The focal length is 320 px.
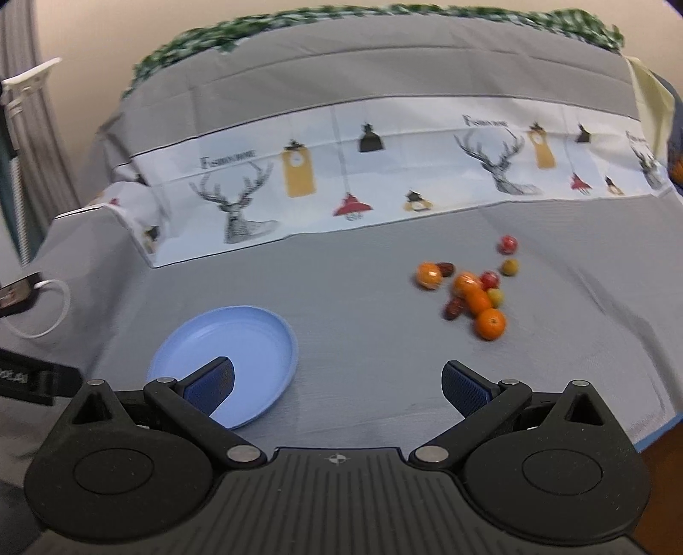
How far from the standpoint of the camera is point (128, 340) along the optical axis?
0.427 metres

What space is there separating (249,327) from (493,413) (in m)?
0.376

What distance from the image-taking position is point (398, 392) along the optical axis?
0.317 metres

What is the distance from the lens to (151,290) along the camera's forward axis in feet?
1.744

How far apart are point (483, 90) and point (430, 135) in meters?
0.191

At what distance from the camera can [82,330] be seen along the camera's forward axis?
0.359 m

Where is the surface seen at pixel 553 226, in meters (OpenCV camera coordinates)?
(0.411, -0.114, 0.506)

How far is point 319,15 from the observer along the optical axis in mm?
565

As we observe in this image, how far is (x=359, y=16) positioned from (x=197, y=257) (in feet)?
2.223

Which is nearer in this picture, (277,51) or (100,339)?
(100,339)

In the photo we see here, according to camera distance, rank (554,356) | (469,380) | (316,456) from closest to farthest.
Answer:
1. (316,456)
2. (469,380)
3. (554,356)

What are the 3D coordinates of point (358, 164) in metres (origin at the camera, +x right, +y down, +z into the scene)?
(0.041, -0.261, 0.650)

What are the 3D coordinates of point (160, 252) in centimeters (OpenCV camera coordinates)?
(-39.1, -7.4, 61.9)

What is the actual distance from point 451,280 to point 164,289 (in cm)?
49.2

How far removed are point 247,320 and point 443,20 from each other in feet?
2.561

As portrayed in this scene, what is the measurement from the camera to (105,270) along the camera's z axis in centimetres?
44.1

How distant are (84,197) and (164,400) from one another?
3.106ft

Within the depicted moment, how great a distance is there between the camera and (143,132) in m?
0.583

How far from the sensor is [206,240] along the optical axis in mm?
632

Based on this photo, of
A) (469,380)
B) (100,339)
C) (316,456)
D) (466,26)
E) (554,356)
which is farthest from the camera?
(466,26)

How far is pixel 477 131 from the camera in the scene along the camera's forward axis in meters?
0.624

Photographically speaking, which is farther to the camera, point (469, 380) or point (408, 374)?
point (408, 374)

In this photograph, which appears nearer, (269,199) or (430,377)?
(430,377)
